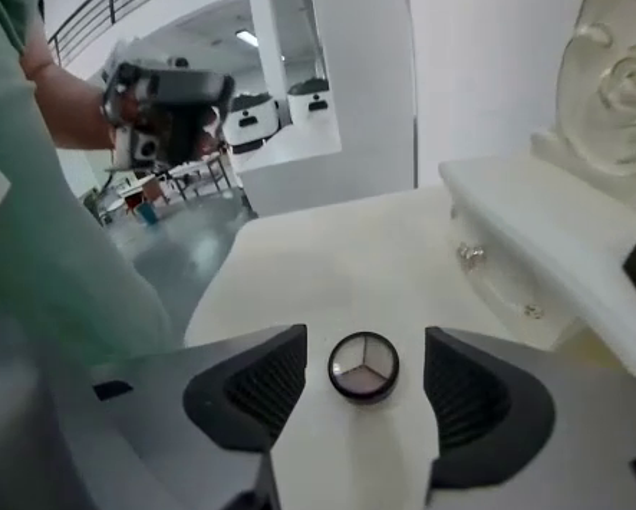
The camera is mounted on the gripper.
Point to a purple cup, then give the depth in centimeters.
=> This image doesn't seem to have a purple cup in it.
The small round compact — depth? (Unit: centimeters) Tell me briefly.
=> Close to 14.4 centimetres.
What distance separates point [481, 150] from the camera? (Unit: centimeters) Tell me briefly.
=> Approximately 28.0 centimetres.
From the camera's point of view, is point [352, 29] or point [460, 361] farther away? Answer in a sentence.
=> It would be point [352, 29].
